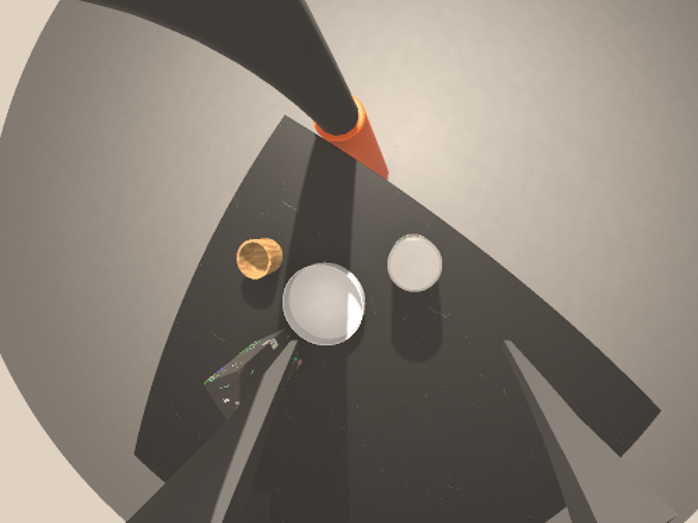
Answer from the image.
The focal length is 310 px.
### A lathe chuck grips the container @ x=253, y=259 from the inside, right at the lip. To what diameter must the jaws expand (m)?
0.058 meters

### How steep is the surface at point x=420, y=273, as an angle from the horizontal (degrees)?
0°

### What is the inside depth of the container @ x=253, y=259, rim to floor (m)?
0.051 meters

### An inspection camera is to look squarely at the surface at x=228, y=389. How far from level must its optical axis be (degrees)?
90°

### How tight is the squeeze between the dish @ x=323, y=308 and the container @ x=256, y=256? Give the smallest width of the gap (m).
0.034 meters

